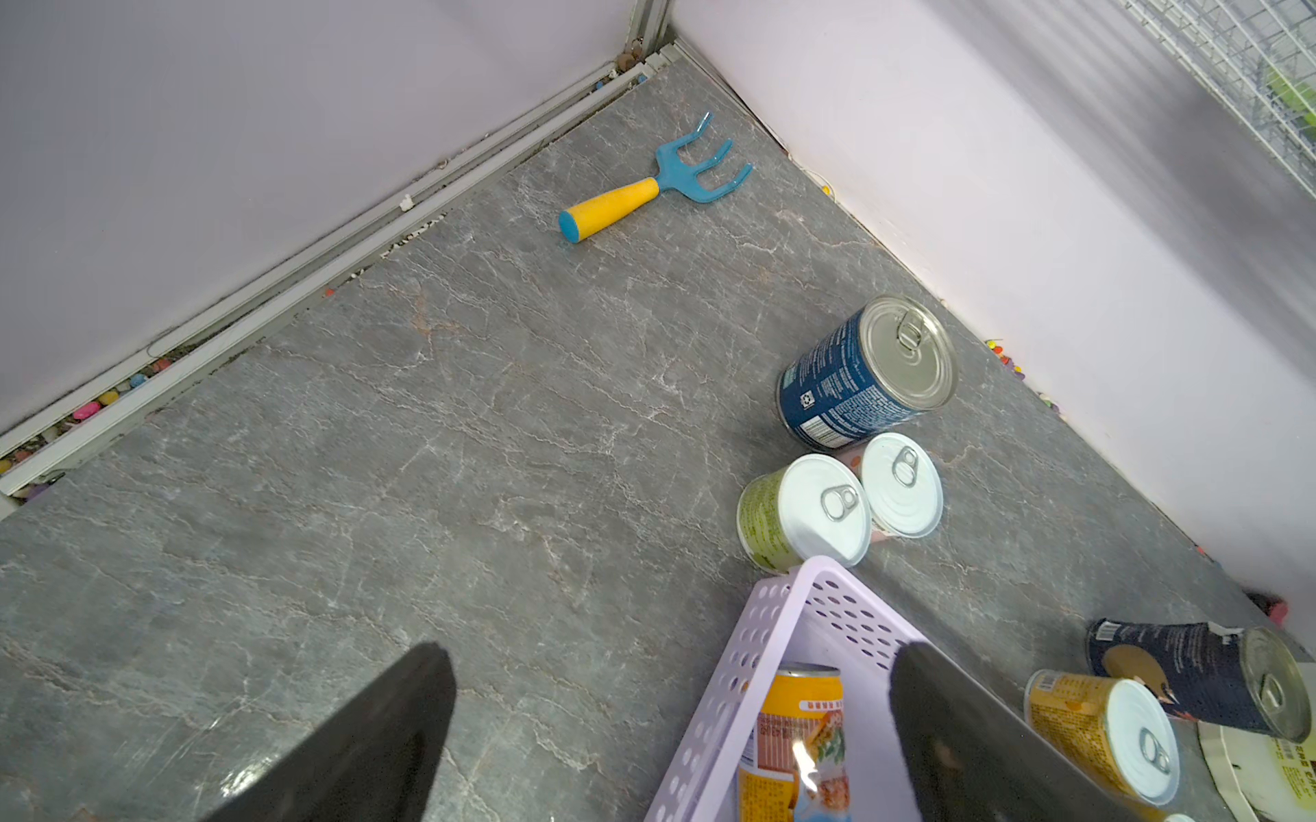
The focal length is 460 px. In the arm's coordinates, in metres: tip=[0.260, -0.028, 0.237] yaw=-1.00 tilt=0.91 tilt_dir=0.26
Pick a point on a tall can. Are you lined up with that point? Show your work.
Tall can: at (879, 372)
Where the gripper would land if lowered vertically: (533, 622)
Gap right in the image ≈ 0.201 m
Gap up in the image ≈ 0.146 m
Image right, in the arm's axes = (cos(yaw), sin(yaw)) = (cos(-1.00), sin(-1.00)) = (0.540, -0.841)
Image up, in the arm's axes = (-sin(yaw), cos(yaw)) = (0.841, 0.540)
Move = gap right * image right + gap up * image up = 0.201 * (0.540, -0.841) + 0.146 * (0.841, 0.540) = (0.231, -0.090) m
New position = tip + move = (0.260, -0.028) + (0.231, -0.090) = (0.491, -0.118) m
Length of the move = sqrt(0.231^2 + (-0.090)^2) = 0.248 m
Lined up (within 0.02 m)? 0.248 >= 0.02, so no
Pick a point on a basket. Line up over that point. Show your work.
Basket: at (824, 606)
Where the gripper would land if lowered vertically: (533, 622)
Gap right in the image ≈ 0.196 m
Gap up in the image ≈ 0.007 m
Image right, in the arm's axes = (cos(yaw), sin(yaw)) = (cos(-1.00), sin(-1.00)) = (0.540, -0.841)
Image up, in the arm's axes = (-sin(yaw), cos(yaw)) = (0.841, 0.540)
Move = gap right * image right + gap up * image up = 0.196 * (0.540, -0.841) + 0.007 * (0.841, 0.540) = (0.112, -0.161) m
New position = tip + move = (0.260, -0.028) + (0.112, -0.161) = (0.372, -0.189) m
Length of the move = sqrt(0.112^2 + (-0.161)^2) = 0.196 m
Already lined up (within 0.02 m)? 0.196 >= 0.02, so no
